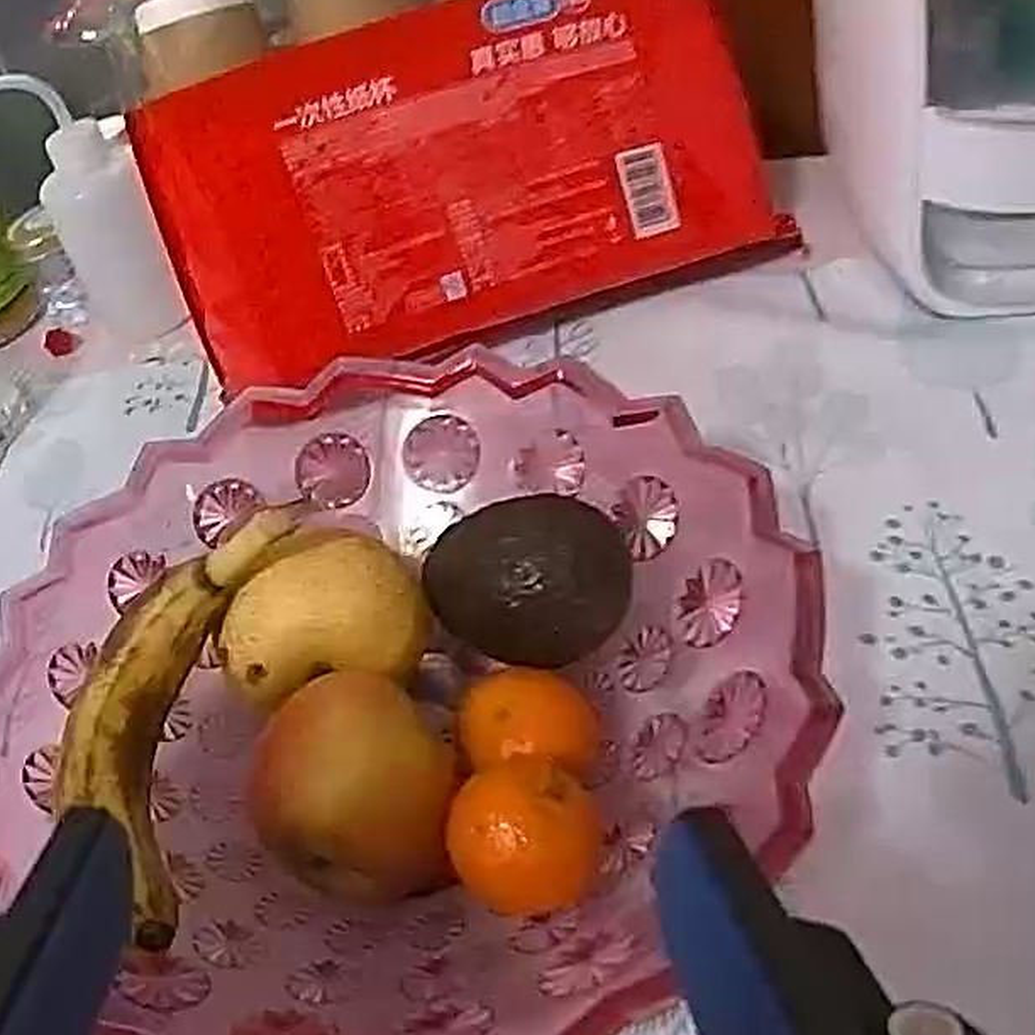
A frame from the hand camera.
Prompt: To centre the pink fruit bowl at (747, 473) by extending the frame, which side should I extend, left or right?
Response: right

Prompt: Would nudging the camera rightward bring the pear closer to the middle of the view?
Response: no

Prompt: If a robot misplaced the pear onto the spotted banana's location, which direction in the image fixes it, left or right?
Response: right

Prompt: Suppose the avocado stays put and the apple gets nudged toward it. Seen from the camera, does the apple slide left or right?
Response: right

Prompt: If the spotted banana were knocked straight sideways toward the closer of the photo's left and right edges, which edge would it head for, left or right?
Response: left

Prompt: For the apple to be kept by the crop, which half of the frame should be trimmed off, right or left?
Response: right

